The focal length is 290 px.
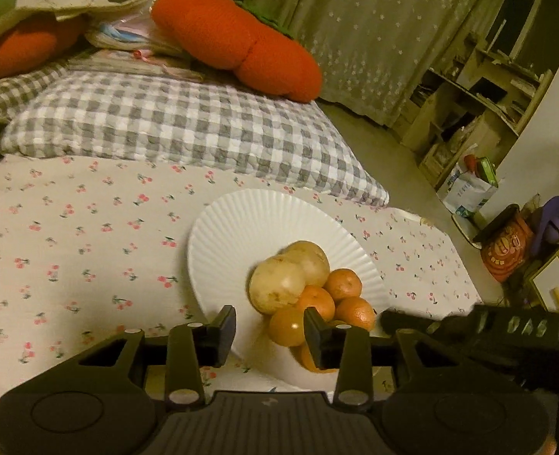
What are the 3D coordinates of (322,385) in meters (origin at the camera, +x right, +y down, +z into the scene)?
(0.031, 0.110, 0.178)

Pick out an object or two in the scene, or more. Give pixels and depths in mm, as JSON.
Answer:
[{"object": "white ribbed plate", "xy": [240, 230], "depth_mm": 264}, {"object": "orange-brown fruit", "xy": [288, 327], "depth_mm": 198}, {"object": "orange plush cushion", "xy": [240, 41], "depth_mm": 363}, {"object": "grey checked pillow", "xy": [170, 130], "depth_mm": 326}, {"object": "cloth", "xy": [66, 246], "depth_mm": 214}]

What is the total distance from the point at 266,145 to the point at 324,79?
5.912ft

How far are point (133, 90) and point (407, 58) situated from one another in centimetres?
212.9

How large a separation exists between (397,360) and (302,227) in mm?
235

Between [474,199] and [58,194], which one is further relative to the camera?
[474,199]

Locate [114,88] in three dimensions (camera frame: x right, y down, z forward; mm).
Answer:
(-220, -193, 310)

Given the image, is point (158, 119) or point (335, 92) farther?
point (335, 92)

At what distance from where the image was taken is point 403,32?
1.584 meters

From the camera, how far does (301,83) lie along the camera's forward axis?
0.458m

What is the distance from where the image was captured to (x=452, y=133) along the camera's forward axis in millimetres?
1565

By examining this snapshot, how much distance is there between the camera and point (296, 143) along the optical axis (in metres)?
0.395

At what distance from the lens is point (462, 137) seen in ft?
4.795

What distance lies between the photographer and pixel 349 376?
0.068 meters

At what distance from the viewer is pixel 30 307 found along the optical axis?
16.2 cm

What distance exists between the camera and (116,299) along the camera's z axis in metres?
0.204

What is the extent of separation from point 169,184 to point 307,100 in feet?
1.075

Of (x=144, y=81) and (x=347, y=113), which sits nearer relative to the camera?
(x=144, y=81)
